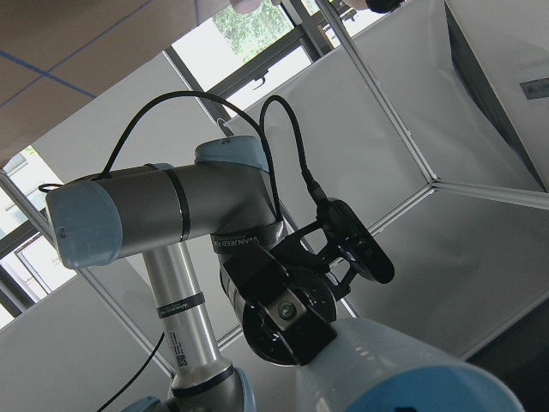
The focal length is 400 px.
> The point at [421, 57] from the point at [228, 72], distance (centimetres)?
136 cm
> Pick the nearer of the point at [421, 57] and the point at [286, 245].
the point at [286, 245]
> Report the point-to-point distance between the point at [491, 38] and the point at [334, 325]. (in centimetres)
290 cm
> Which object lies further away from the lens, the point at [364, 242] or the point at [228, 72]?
the point at [228, 72]
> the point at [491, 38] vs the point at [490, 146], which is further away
the point at [490, 146]
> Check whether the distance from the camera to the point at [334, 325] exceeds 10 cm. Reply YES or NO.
YES
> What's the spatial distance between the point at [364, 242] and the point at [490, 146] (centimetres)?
307 cm
